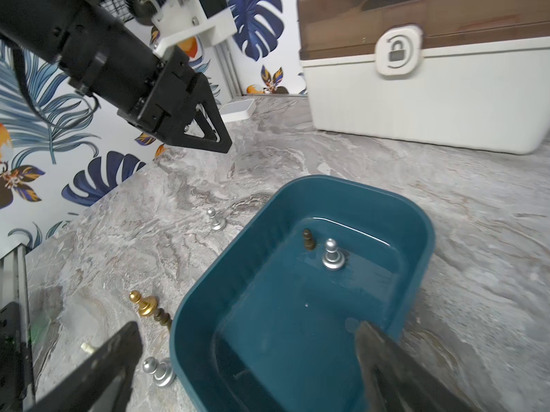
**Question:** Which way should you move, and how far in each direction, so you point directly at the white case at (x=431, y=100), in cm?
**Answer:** right by 24.3 / up by 6.4

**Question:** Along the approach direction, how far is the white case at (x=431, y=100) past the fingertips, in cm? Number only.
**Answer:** 27.7

